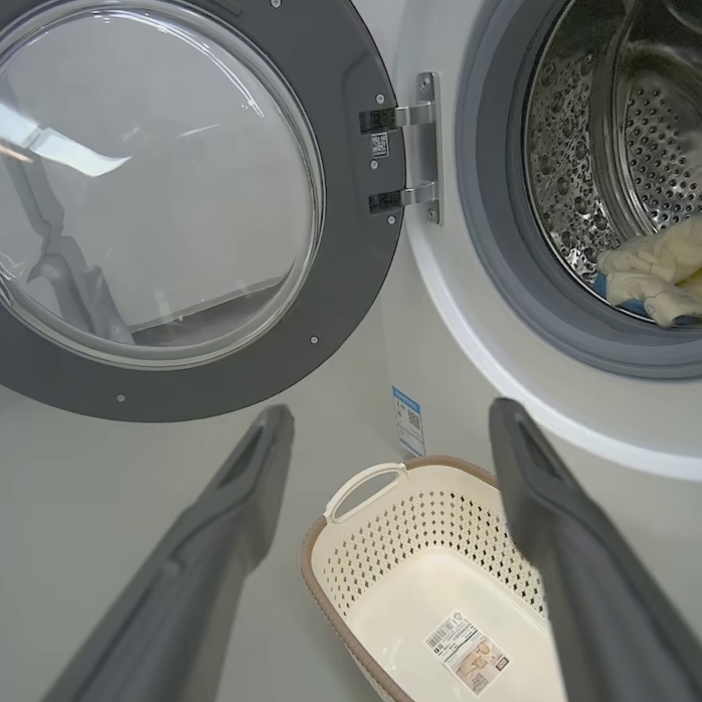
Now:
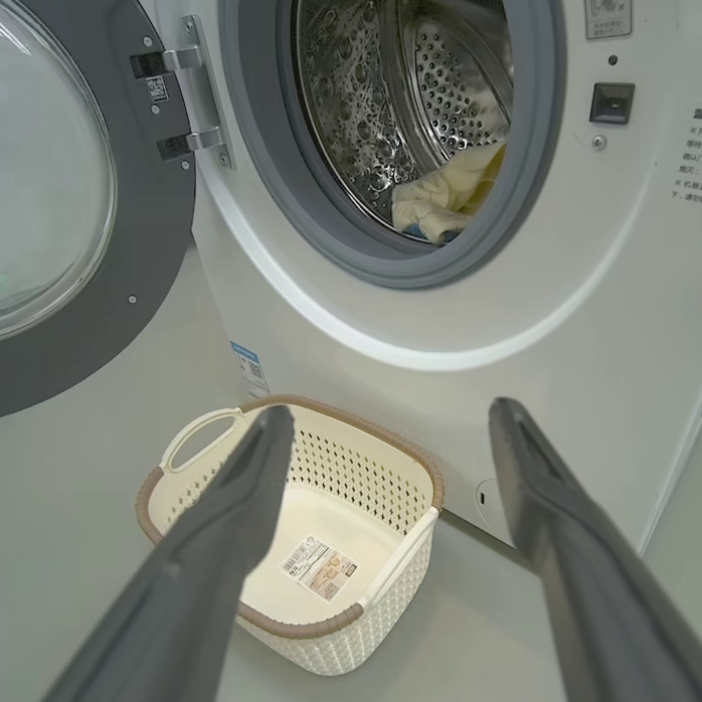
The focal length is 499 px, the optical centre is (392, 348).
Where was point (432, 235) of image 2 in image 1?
[662, 318]
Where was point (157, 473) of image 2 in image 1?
[321, 521]
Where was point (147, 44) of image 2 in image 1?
[379, 101]
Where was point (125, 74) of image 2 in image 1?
[351, 129]
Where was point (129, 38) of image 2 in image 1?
[362, 95]
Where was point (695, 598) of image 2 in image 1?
out of view
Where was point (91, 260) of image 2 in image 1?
[293, 304]
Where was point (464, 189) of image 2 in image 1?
[690, 263]
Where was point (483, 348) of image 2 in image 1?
out of view
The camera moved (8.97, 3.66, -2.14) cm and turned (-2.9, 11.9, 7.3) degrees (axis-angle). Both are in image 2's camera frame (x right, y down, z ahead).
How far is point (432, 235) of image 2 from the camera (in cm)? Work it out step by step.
In image 1: (662, 318)
Lens distortion: small
With the camera's turn undone = (662, 318) rotated by (2.9, -11.9, -7.3) degrees = (534, 271)
Shift in x = 534 - 432 = 102 px
Pixels from centre = 534 - 392 = 142 px
Depth = (focal length * move right - pixels from centre * move ahead) / shift = (499 * 8.97 - 142 * (-2.14)) / 102 = (4476.03 - (-303.88)) / 102 = 4779.91 / 102 = 46.9 cm
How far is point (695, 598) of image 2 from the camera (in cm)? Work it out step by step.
In image 1: out of view, so can't triangulate
Depth: about 50.3 cm
